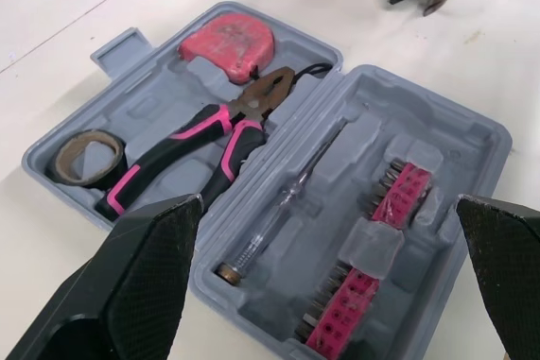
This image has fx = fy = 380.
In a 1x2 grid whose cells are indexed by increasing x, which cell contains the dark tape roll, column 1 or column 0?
column 0

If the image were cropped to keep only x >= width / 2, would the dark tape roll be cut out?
yes

